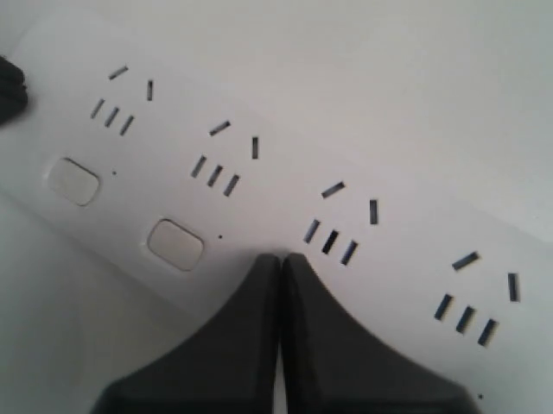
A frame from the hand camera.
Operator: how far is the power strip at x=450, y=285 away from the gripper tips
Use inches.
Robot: 2 inches
